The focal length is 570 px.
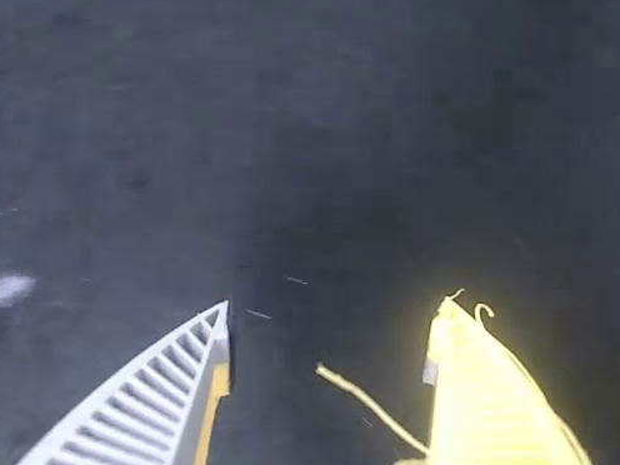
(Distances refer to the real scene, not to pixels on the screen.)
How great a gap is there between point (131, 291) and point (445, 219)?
93 millimetres

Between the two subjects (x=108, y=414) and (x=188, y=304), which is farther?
(x=188, y=304)

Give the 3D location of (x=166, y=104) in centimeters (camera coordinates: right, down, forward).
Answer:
(-4.1, -3.7, 16.3)

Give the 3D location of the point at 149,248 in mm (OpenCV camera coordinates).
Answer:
(-46, 4, 162)

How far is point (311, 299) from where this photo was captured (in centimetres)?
16.4

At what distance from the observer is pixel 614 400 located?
167 mm

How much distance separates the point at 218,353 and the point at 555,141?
0.114m

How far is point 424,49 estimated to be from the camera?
16.5 cm

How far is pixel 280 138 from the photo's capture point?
0.164 metres

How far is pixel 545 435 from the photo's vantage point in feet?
0.296

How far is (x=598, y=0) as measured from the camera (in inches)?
6.55

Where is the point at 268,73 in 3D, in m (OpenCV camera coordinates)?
(-0.012, -0.046, 0.163)

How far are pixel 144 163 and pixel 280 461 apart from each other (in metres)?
0.095

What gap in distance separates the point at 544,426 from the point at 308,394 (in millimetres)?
83

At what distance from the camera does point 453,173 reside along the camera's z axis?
6.50 inches

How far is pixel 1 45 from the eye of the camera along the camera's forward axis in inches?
6.33

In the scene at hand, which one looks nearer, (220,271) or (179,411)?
(179,411)

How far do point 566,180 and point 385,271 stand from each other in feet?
0.191

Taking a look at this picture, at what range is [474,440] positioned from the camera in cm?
9.0

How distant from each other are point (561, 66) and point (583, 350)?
8.2cm
